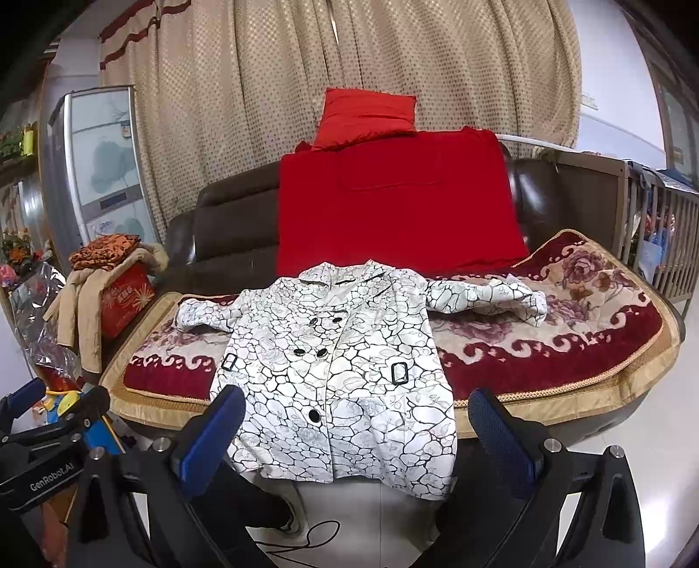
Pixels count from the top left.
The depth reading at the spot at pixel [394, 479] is 44 cm.
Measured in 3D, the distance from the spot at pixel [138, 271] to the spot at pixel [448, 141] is 129 cm.
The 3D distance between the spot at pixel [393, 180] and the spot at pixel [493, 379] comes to 75 cm.
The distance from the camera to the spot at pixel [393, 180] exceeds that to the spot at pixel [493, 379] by 46 cm.
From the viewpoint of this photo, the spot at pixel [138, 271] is 78 cm away.
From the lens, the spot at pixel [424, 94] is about 94 cm away.
